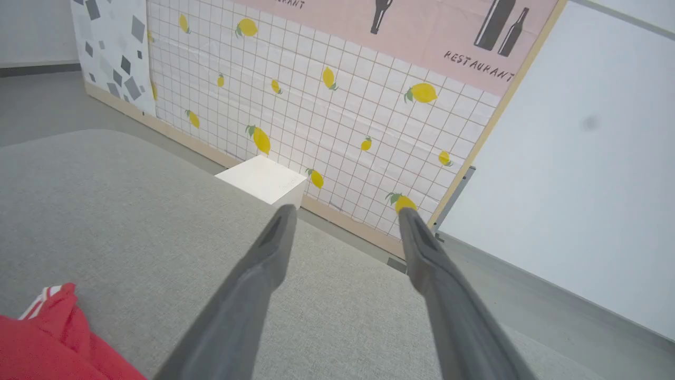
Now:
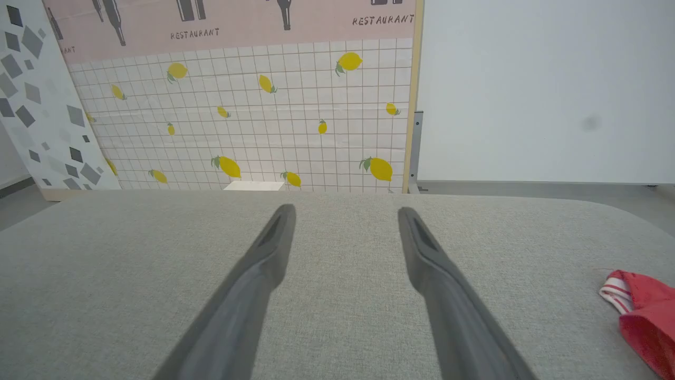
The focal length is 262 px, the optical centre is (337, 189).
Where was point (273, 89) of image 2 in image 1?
[333, 87]
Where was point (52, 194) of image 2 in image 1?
[94, 90]
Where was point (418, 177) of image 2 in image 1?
[440, 228]
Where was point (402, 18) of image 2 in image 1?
[500, 72]
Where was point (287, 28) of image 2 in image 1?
[373, 32]
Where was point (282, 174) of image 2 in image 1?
[308, 170]
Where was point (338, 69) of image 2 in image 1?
[408, 96]
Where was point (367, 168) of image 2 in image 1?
[393, 202]
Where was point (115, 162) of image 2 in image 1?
[158, 88]
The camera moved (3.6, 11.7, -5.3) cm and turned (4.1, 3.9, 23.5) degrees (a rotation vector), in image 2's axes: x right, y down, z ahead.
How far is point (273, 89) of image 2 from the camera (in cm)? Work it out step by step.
Match in image 1: (333, 87)
Lens distortion: small
Corrected for the turn = (333, 87) rotated by (-4.1, -3.9, -23.5) degrees = (280, 120)
Parallax in y = 120 - 89 = 31 px
Pixels from centre = 120 - 189 = -69 px
Depth = (focal length * move down - pixels from centre * move ahead) / parallax = (262 * 11.7 - (-69) * (-5.3)) / 31 = (3065.4 - 365.7) / 31 = 2699.7 / 31 = 87.1 cm
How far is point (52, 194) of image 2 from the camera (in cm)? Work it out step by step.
Match in image 1: (94, 90)
Lens distortion: too large to triangulate
Depth ~ 128.6 cm
